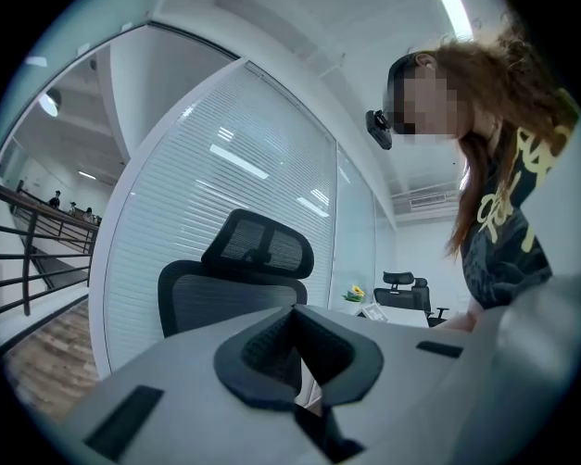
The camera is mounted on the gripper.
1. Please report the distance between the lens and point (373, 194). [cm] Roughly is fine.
195
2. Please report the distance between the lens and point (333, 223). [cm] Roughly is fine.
100
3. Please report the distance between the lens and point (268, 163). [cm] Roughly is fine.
67
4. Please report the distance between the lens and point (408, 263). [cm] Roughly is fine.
292
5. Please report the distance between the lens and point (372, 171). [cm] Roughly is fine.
210
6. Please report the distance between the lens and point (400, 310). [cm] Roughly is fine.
98
